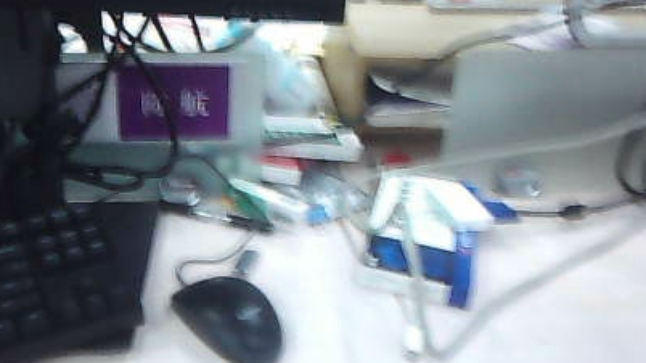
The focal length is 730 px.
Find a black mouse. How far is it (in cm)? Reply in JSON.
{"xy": [230, 314], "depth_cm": 56.7}
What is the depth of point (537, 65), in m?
0.740
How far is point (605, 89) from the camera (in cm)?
75.6
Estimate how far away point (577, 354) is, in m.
0.587
